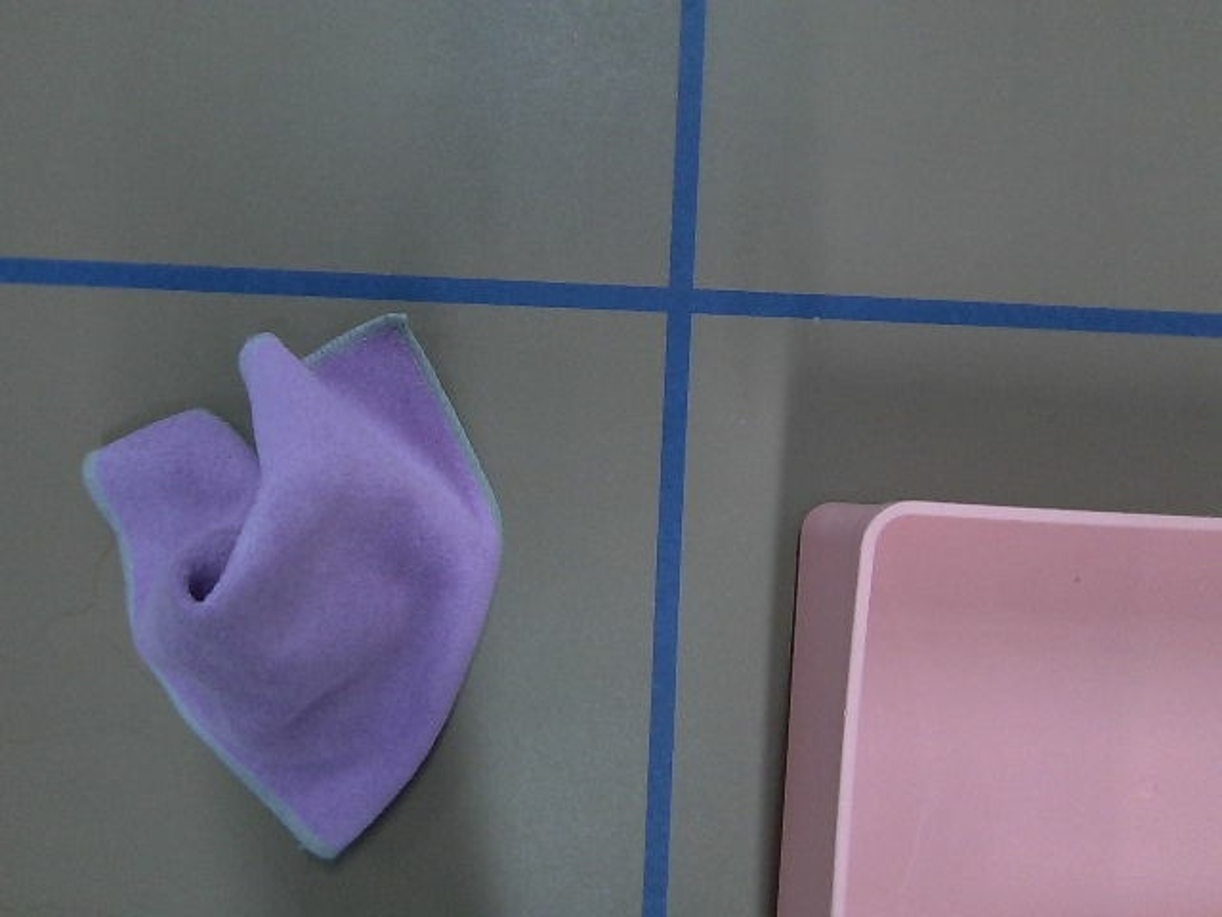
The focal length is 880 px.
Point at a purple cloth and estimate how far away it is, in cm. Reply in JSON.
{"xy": [314, 595], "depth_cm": 29.9}
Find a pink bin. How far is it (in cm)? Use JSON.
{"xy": [1032, 705], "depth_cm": 37.2}
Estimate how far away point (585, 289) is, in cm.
36.0
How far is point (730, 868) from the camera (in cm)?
37.0
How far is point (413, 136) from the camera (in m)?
0.354
